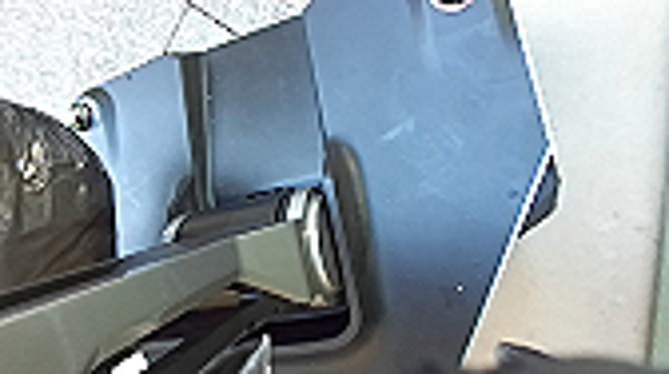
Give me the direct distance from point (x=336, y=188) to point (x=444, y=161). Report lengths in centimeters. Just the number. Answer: 12.0
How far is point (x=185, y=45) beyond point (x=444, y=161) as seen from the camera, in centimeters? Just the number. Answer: 40.7
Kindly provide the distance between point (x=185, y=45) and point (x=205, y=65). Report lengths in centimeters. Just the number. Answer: 31.0
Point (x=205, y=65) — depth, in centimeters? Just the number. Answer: 54.3
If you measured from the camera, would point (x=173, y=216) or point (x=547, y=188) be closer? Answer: point (x=547, y=188)
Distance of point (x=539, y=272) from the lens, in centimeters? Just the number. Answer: 63.1
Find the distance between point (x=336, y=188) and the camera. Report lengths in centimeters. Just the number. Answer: 40.3
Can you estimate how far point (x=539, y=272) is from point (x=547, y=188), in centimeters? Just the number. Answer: 33.3
